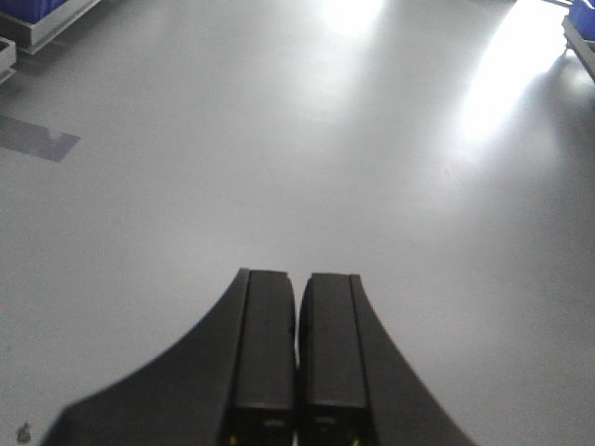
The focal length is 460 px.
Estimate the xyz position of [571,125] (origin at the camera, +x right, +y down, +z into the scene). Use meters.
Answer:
(1.361, -0.368, 2.226)

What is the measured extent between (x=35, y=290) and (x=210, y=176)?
613 millimetres

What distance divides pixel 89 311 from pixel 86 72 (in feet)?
3.346

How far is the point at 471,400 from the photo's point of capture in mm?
1105

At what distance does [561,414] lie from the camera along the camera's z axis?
112.1cm

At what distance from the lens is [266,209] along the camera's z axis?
1441 millimetres

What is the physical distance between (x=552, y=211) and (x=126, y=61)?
1.722 metres

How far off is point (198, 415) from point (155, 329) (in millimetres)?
1094

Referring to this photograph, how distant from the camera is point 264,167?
5.226 feet

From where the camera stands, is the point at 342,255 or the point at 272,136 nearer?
the point at 342,255

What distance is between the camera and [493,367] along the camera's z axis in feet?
3.884

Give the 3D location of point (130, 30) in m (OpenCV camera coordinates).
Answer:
(-0.668, -0.736, 1.975)

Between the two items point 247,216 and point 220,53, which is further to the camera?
point 220,53

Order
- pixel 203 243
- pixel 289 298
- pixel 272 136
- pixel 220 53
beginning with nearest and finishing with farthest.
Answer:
pixel 289 298 → pixel 203 243 → pixel 272 136 → pixel 220 53

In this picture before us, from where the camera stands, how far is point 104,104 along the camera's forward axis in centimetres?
161.0

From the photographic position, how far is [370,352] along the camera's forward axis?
0.305 feet

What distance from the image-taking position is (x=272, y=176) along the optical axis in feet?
5.141

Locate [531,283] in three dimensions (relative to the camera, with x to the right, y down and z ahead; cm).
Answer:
(74.8, 25.0, 142.4)

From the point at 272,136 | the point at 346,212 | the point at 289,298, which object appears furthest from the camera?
the point at 272,136

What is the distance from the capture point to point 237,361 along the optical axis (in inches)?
3.43

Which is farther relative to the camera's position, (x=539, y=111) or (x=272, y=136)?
(x=539, y=111)

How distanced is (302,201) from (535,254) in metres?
0.787

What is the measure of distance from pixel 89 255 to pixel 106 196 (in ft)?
0.688
